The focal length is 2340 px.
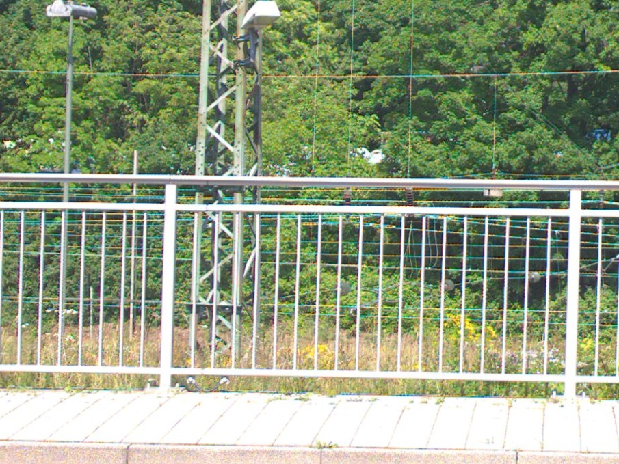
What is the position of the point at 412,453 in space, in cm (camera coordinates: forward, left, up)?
(1198, -53, -113)

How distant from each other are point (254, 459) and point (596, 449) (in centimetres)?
177

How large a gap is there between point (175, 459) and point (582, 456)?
2.10 m

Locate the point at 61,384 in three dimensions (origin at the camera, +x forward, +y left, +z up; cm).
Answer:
(1528, 160, -98)

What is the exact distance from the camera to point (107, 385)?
1510 cm

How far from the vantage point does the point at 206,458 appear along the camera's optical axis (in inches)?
476

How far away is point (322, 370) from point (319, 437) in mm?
2918

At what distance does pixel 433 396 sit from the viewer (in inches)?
568

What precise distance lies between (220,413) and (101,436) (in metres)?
1.00

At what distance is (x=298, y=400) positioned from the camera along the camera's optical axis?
45.7 feet

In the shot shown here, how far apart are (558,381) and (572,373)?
414 mm

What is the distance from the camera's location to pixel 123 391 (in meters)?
14.2

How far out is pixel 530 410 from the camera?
13.6 m

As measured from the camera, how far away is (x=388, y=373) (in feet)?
46.6

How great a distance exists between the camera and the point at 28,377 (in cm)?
1503

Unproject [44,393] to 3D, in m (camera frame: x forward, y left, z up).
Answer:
(14.24, 1.60, -0.96)

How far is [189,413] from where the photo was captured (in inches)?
524
